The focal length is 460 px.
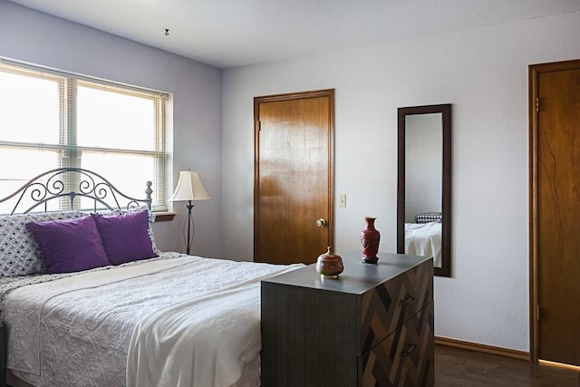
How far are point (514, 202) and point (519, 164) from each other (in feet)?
0.92

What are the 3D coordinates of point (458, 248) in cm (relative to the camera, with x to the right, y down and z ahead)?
(131, 43, 357)

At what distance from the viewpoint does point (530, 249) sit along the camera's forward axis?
3291mm

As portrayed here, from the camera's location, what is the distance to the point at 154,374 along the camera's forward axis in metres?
1.80

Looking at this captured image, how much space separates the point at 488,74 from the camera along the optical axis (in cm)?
343

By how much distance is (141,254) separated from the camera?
3.28 meters

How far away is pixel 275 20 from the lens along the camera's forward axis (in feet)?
10.8

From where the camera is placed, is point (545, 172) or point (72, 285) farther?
point (545, 172)

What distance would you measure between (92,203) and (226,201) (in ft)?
4.77

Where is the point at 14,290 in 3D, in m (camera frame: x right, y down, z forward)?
(-1.46, 0.52, 2.44)

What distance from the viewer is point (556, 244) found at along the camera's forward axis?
10.6 ft

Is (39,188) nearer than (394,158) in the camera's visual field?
Yes

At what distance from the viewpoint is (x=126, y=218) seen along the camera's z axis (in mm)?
3295

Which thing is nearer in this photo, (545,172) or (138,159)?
(545,172)

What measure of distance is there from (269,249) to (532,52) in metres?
2.76

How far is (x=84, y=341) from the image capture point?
2.08 meters

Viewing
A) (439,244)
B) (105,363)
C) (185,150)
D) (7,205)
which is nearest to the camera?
(105,363)

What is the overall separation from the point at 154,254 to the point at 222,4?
1824 mm

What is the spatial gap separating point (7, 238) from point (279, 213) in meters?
2.33

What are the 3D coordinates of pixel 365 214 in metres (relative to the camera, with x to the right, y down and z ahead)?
(0.65, 0.18, 3.95)

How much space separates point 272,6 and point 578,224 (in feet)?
8.39

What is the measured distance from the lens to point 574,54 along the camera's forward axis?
3137 mm

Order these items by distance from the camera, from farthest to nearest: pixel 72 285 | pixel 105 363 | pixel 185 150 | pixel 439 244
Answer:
pixel 185 150, pixel 439 244, pixel 72 285, pixel 105 363
